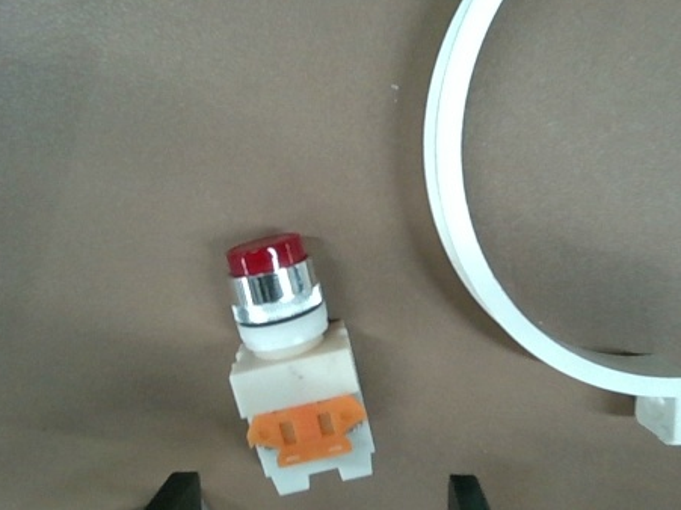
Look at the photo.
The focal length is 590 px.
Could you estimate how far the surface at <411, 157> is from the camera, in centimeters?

~18.8 cm

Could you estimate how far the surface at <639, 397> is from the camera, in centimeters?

~20.2 cm

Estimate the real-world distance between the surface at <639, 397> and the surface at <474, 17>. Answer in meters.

~0.141 m

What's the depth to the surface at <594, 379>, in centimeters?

~18.0 cm

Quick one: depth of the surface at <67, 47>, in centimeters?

~17.8 cm

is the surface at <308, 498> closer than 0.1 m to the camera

No

